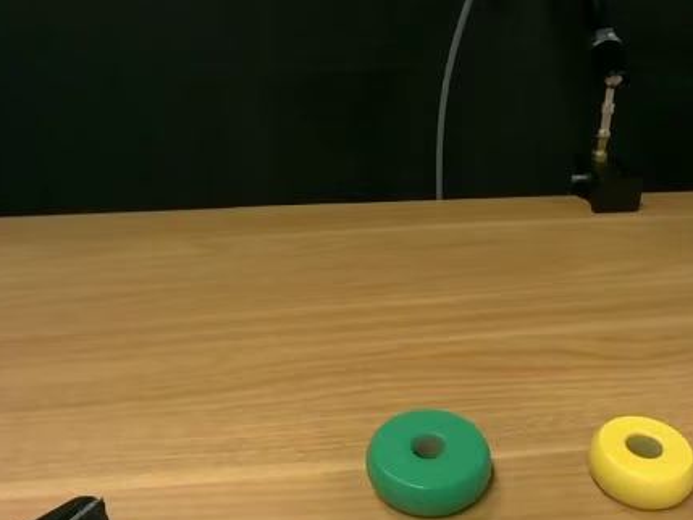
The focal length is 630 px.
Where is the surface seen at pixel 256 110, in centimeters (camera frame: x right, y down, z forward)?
(-9.1, -15.1, 66.5)

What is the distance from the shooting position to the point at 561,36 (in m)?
0.639

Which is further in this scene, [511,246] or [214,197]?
[214,197]

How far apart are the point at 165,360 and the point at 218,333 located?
0.039 m

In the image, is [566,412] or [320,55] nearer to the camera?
[566,412]

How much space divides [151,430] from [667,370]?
296 millimetres

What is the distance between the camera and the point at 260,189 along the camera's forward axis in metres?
0.701

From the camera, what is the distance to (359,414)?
338mm

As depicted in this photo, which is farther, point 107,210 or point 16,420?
point 107,210

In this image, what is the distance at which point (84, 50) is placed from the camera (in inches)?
25.18

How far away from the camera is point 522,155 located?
69.1cm

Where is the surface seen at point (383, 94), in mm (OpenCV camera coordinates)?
(39, -169, 659)

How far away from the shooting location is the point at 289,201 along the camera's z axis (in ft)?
2.317

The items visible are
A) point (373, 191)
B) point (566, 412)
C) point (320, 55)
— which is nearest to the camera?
point (566, 412)

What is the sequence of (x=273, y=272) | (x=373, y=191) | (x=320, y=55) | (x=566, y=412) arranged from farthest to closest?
(x=373, y=191) > (x=320, y=55) > (x=273, y=272) > (x=566, y=412)

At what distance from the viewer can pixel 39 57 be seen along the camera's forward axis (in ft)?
2.106

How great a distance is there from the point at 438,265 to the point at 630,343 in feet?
0.523

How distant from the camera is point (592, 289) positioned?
1.473ft

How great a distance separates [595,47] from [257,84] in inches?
12.87

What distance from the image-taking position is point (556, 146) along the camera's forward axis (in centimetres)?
68.6

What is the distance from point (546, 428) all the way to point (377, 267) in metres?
0.210

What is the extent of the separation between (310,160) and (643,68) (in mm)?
369

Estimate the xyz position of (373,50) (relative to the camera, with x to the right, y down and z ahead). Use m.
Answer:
(0.028, -0.207, 0.642)
